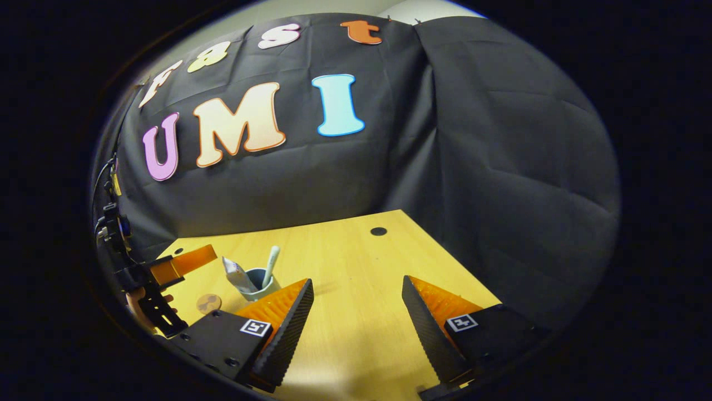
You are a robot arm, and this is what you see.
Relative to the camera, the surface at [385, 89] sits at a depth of 57 centimeters.
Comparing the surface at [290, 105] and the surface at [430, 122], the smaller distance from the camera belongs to the surface at [290, 105].
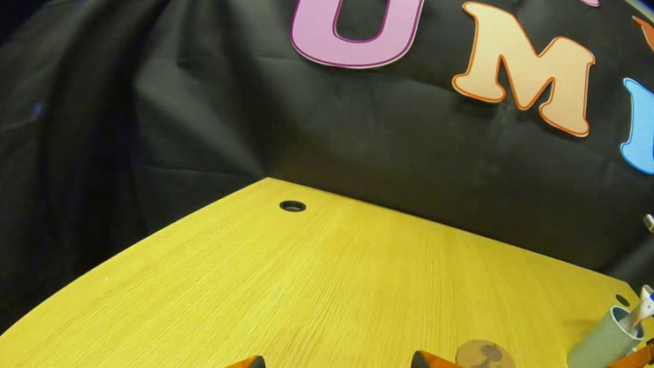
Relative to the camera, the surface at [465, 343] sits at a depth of 26 centimeters.
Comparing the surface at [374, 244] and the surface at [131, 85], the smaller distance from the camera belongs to the surface at [374, 244].
